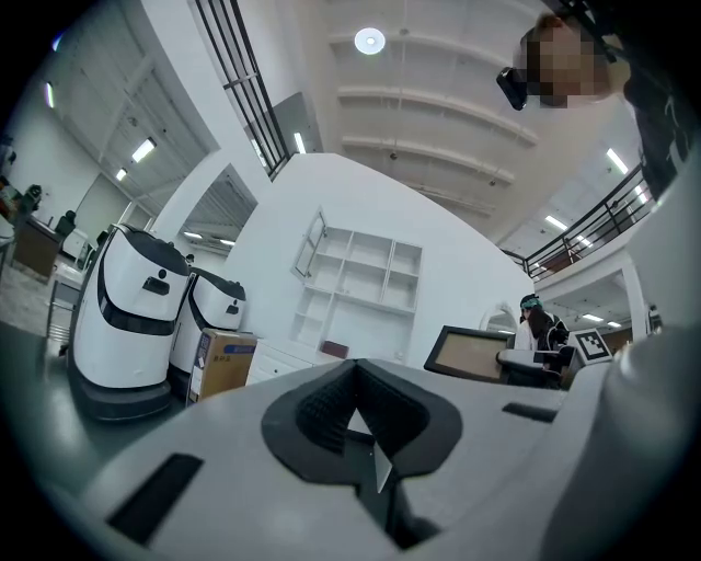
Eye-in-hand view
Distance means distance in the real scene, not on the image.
point-to-point distance pixel [390, 329]–pixel [298, 289]	103 cm.
camera range to pixel [280, 251]	192 cm.
pixel [390, 329] camera depth	152 cm.
camera-nearest of pixel [250, 307] and pixel [378, 183]	Pixel [250, 307].
pixel [229, 271] compared to pixel [435, 308], nearer	Pixel [435, 308].
measured distance pixel [378, 183] to pixel [435, 308]	189 cm.
pixel [298, 289] camera distance	173 cm.
